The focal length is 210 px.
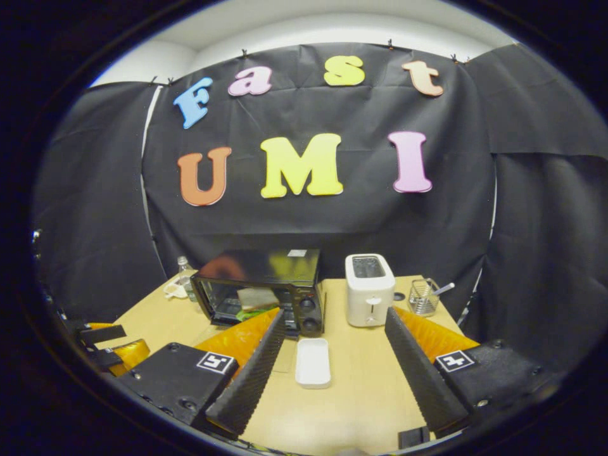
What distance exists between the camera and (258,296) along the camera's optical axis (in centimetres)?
49.1

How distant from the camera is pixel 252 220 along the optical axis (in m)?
0.867

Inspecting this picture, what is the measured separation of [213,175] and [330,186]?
0.545 m

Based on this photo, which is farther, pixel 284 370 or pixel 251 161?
pixel 251 161

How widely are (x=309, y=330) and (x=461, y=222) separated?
0.768 metres

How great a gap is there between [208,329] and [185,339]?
0.083 metres

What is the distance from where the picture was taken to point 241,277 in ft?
1.399

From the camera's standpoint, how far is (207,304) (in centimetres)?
45.0

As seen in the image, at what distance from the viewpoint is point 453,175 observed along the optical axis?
2.134ft

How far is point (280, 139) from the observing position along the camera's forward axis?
79.3cm

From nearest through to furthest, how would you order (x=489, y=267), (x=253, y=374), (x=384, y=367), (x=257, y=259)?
(x=253, y=374) → (x=384, y=367) → (x=257, y=259) → (x=489, y=267)

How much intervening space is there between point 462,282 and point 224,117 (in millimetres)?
1462

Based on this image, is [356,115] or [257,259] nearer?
[257,259]

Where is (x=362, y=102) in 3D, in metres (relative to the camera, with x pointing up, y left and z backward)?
(0.622, -0.233, -0.689)

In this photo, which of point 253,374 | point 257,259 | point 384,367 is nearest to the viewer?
point 253,374

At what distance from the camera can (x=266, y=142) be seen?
0.803 metres

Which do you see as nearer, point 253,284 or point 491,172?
point 253,284

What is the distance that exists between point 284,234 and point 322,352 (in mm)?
576

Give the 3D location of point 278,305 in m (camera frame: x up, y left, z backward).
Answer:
(-0.222, 0.068, -0.478)

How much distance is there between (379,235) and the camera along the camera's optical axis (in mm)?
770

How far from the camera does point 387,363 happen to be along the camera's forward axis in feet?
1.007

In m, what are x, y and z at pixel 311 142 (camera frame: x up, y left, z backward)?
(0.401, -0.025, -0.773)

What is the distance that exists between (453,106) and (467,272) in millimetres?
905
